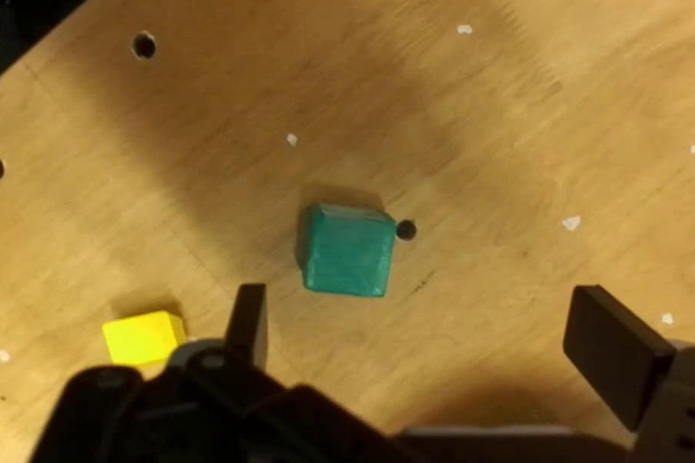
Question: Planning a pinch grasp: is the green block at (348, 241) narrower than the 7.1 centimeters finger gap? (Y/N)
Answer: Y

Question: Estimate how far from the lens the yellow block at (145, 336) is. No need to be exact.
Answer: From where the picture was taken, the yellow block at (145, 336) is about 23 centimeters away.

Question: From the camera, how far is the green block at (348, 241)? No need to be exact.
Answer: Relative to the camera, the green block at (348, 241) sits at a depth of 22 centimeters.

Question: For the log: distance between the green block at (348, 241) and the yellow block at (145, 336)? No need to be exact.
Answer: In the real scene, the green block at (348, 241) and the yellow block at (145, 336) are separated by 9 centimeters, point to point.

